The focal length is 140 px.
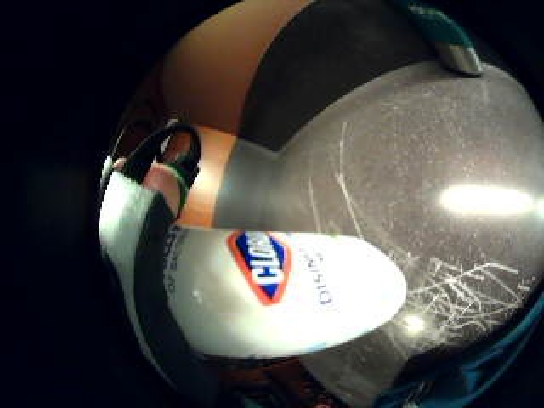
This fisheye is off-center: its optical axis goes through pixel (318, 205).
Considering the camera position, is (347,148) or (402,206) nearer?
(402,206)

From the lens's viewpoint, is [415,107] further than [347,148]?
No

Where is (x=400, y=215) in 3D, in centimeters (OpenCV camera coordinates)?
(9.2, 1.1, 14.0)

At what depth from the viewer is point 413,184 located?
13.3cm

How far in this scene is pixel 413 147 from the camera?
0.451 feet

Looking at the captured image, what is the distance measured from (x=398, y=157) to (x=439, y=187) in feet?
0.222

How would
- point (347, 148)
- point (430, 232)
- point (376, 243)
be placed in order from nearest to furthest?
point (430, 232)
point (376, 243)
point (347, 148)

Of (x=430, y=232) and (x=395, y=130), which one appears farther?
(x=395, y=130)

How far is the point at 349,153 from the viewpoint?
222 millimetres

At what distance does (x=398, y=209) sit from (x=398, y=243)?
0.127 ft

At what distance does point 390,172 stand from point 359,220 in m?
0.075

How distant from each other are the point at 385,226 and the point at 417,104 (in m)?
0.186

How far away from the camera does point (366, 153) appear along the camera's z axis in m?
0.196

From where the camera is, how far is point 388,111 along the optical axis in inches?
6.73

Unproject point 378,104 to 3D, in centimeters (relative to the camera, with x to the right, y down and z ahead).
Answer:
(10.3, -17.6, 18.6)

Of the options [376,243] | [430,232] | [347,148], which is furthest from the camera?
[347,148]

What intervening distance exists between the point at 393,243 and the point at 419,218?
0.040 m

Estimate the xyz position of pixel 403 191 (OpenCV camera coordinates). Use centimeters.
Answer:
(9.8, -1.7, 14.2)

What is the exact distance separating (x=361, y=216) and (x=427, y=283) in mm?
118

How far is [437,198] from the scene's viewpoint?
4.25 inches

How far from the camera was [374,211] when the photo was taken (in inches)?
6.63

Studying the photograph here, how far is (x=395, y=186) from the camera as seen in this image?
15.3 centimetres

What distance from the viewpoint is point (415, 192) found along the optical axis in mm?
130
